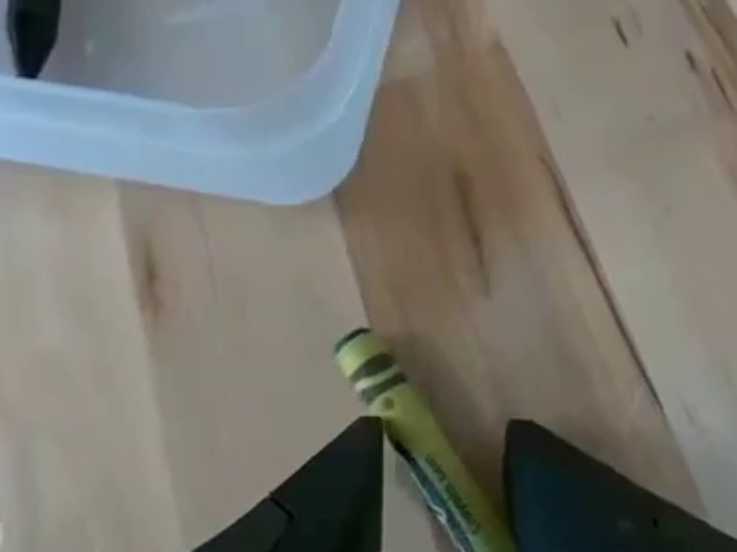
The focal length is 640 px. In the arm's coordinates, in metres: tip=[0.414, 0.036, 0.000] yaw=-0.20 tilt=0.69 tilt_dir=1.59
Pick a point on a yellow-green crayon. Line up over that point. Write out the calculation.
Yellow-green crayon: at (399, 407)
Where the gripper would land: (458, 457)
Gap right in the image: about -0.009 m
Gap up in the image: about 0.007 m
Image right, in the arm's axes = (cos(yaw), sin(yaw)) = (cos(-0.20), sin(-0.20)) = (0.980, -0.199)
Image up, in the arm's axes = (-sin(yaw), cos(yaw)) = (0.199, 0.980)
Move = gap right * image right + gap up * image up = -0.009 * (0.980, -0.199) + 0.007 * (0.199, 0.980) = (-0.007, 0.009) m
New position = tip + move = (0.414, 0.036) + (-0.007, 0.009) = (0.407, 0.045) m
Distance to move = sqrt((-0.007)^2 + 0.009^2) = 0.011 m
Already lined up (within 0.02 m)? 0.011 < 0.02, so yes
